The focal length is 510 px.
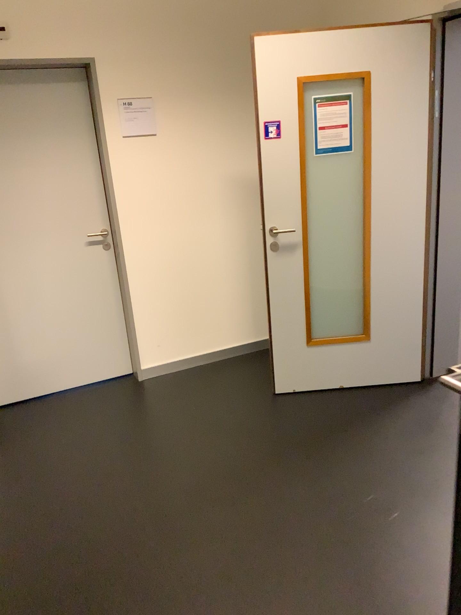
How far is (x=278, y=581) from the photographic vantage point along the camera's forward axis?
178 centimetres

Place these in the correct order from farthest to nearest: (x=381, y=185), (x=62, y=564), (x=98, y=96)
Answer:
(x=98, y=96)
(x=381, y=185)
(x=62, y=564)

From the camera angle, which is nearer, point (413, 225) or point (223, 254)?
point (413, 225)

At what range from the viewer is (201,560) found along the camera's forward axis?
190 centimetres

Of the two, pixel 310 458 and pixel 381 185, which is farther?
pixel 381 185

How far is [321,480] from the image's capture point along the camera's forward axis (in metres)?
2.30

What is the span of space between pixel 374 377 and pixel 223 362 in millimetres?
1069

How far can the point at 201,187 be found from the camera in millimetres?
3377

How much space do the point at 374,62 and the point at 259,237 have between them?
1.28m

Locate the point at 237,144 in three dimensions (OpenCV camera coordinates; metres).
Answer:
(0.06, -1.05, 3.43)

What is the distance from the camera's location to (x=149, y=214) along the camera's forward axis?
326 cm

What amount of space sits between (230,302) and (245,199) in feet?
2.41

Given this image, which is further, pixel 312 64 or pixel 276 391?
pixel 276 391

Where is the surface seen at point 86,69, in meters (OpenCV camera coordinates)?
(-0.83, -1.34, 2.97)

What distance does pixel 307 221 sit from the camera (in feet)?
9.40

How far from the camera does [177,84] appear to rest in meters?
3.15

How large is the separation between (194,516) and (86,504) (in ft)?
1.66

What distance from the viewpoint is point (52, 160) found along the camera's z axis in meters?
3.07

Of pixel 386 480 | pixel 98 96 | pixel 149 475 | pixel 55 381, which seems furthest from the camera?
pixel 55 381

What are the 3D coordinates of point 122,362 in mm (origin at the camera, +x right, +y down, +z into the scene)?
(-745, 432, 3559)

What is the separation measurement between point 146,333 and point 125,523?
4.97ft

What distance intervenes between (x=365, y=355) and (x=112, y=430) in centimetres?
154

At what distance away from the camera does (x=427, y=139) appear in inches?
109
